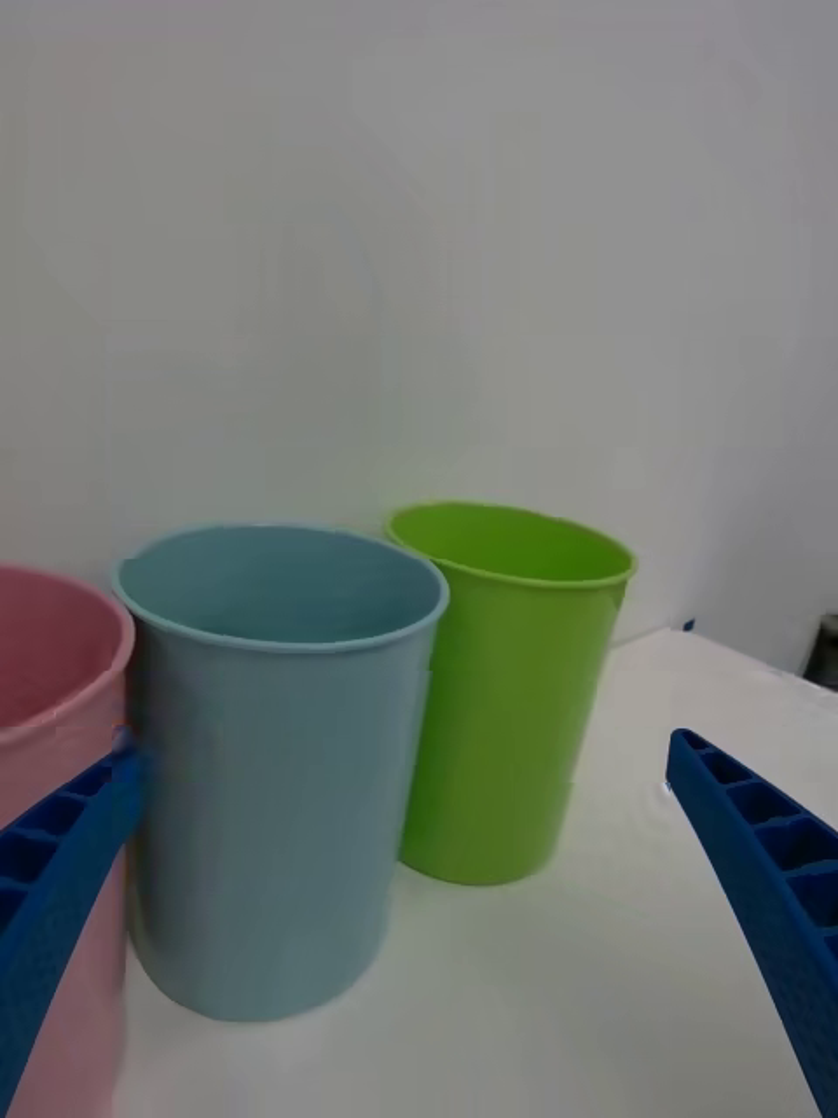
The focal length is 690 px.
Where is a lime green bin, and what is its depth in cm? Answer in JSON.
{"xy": [519, 654], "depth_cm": 39.9}
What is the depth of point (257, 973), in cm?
34.5
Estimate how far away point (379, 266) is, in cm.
42.4
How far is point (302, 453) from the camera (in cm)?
43.5
